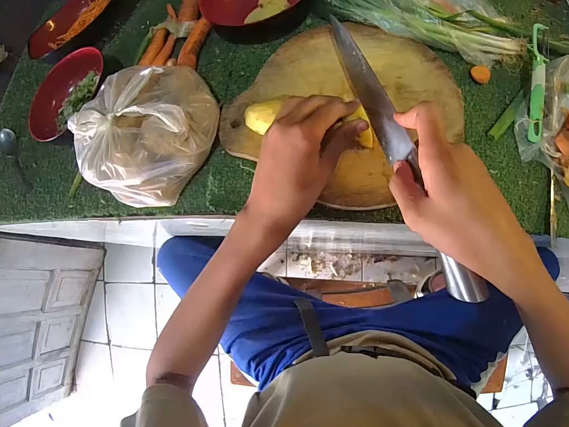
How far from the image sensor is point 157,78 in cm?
33.6

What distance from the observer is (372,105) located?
1.016 ft

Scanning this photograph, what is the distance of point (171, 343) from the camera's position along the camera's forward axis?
332 millimetres

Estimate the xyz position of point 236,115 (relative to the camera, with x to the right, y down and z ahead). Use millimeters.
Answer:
(-56, -111, 369)

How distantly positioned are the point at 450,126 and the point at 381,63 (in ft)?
0.358

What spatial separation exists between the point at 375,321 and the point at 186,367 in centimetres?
32.6

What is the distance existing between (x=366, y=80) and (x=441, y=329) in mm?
429

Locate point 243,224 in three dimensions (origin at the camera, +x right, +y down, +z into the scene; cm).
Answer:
(-3.8, 0.9, 31.4)

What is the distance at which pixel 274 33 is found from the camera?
407 mm

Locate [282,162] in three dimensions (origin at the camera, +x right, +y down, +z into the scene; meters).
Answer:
(-0.002, -0.044, 0.289)

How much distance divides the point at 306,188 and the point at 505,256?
173 millimetres

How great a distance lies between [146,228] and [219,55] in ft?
4.109

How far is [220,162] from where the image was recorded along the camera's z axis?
37.8cm

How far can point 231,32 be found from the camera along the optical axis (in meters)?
0.423

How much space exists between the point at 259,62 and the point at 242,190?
0.550ft

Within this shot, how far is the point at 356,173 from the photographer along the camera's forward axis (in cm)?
33.6

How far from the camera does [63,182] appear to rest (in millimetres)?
409

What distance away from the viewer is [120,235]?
1447 mm
